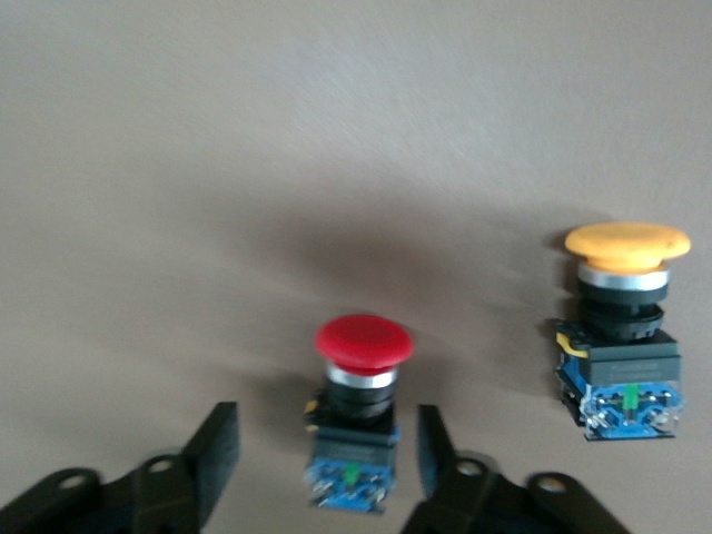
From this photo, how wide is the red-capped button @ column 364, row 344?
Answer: around 39 millimetres
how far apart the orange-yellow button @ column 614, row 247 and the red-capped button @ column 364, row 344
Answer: around 97 millimetres
